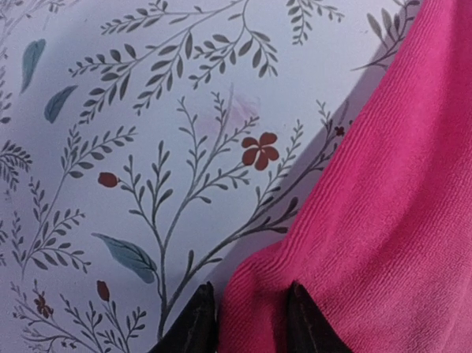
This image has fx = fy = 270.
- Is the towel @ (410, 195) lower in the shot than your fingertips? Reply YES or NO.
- NO.
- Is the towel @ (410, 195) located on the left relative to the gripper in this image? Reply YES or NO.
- NO
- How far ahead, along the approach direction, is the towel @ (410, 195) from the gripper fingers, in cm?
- About 1.4 cm, forward only.
